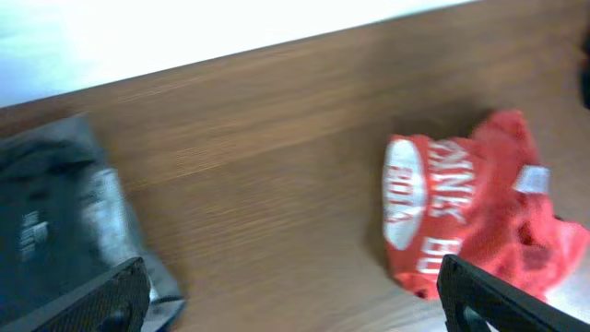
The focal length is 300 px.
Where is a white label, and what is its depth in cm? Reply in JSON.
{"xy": [531, 183], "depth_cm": 37.5}
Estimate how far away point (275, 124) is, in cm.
40.7
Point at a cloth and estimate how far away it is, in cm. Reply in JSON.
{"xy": [467, 207], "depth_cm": 35.5}
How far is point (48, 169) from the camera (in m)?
0.296
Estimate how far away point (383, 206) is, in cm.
40.2
